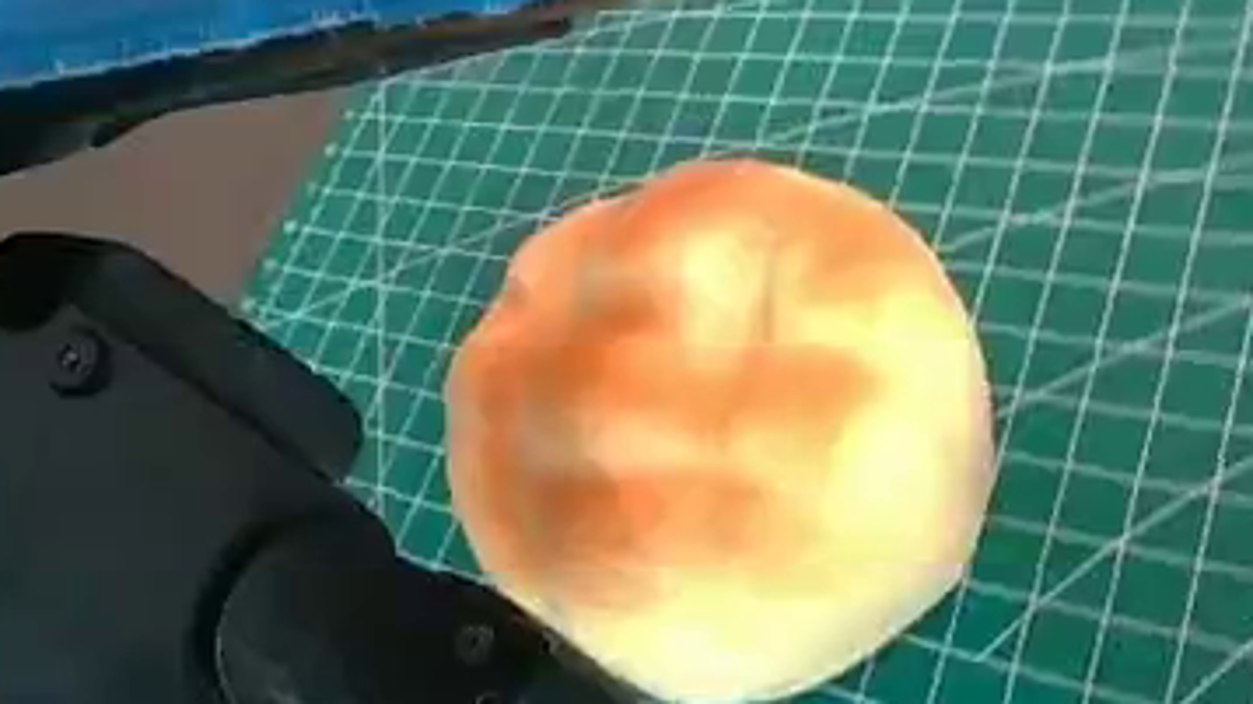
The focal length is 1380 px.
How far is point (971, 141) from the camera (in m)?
0.225
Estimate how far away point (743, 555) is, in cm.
16.3
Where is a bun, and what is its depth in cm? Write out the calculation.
Pixel: (715, 429)
Edges: (478, 556), (967, 312)
Apparent size = sqrt((967 - 478)**2 + (556 - 312)**2) = 546 px
True size ~ 7.2 cm
Depth = focal length * true size / apparent size = 1380 * 7.2 / 546 = 18.2 cm
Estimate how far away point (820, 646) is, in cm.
17.0
